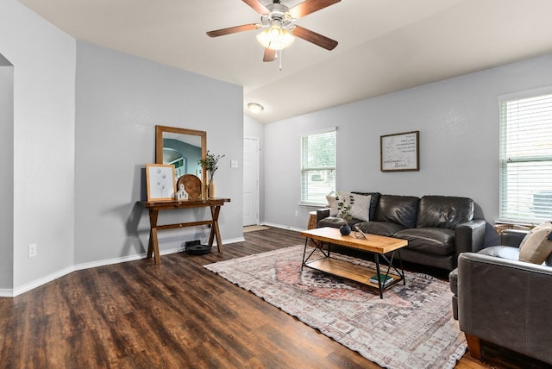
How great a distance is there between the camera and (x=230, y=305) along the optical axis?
2.46 meters

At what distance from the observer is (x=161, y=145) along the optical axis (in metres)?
4.07

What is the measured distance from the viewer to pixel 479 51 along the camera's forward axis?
10.7 ft

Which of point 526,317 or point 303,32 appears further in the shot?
point 303,32

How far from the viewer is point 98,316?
226 centimetres

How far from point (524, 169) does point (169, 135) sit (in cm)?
464

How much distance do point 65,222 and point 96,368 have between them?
7.44ft

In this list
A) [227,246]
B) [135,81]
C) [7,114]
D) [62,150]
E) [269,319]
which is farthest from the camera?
[227,246]

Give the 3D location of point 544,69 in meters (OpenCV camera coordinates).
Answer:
(3.04, -1.30, 3.20)

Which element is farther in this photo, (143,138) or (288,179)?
(288,179)

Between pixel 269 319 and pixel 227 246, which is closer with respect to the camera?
pixel 269 319

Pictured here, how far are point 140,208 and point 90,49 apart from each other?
2.09 meters

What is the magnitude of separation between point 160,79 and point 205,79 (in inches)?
28.7

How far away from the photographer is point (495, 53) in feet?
10.8

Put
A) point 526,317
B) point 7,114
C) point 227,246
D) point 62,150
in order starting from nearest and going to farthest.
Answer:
point 526,317
point 7,114
point 62,150
point 227,246

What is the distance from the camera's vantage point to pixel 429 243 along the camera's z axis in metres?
3.17

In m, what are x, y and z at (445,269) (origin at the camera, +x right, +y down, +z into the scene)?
(1.90, 0.95, 3.18)

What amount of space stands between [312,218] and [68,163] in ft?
11.9

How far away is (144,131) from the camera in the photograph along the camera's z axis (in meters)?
3.96

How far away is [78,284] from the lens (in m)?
2.97

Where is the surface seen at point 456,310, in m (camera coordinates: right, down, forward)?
(1.24, 0.87, 1.95)

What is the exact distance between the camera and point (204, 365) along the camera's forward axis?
65.7 inches

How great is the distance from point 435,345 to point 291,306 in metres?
1.07
